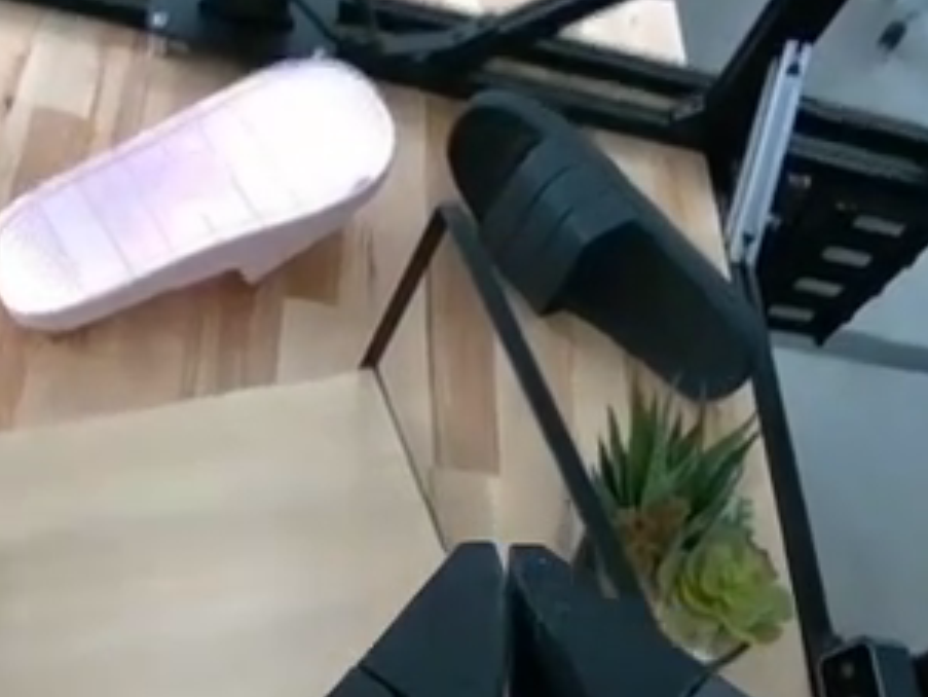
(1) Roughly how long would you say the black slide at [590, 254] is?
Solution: ~23.7 centimeters
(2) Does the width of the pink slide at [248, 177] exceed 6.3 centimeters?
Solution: yes
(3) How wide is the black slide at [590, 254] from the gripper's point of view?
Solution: ~9.4 centimeters
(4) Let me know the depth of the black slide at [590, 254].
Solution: ~59.3 centimeters
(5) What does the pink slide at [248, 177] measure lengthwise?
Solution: ~24.1 centimeters
